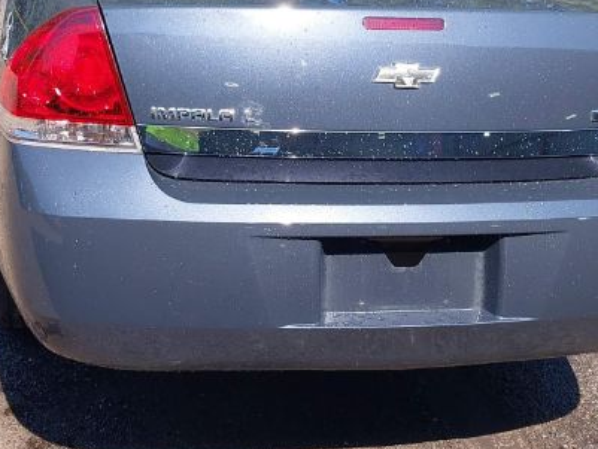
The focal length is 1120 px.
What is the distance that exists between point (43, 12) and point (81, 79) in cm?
30

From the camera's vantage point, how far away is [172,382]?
11.4 ft

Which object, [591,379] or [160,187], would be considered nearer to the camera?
[160,187]

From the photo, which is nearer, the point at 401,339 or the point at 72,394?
the point at 401,339

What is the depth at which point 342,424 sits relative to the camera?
324 centimetres

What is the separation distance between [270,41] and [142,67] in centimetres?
29

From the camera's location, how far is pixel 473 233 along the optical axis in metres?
2.59

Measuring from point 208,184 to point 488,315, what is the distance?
28.6 inches

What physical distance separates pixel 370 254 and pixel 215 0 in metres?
0.68

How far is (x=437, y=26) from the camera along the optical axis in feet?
8.48

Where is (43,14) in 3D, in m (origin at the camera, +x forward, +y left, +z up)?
(2.69, 0.62, 0.51)

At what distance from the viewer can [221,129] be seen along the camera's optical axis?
2494mm

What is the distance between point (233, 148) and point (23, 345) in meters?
1.42

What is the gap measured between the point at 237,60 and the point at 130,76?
0.24 m

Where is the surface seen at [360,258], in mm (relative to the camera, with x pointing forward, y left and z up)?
(2587, -139, -77)

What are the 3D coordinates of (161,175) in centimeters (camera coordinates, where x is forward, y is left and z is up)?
(251, 31, 11)

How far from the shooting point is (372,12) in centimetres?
256

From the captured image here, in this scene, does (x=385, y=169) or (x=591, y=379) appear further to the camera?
(x=591, y=379)

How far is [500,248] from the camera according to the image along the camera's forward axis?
263 cm

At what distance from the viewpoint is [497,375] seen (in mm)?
3635

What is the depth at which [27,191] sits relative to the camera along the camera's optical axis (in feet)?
8.28
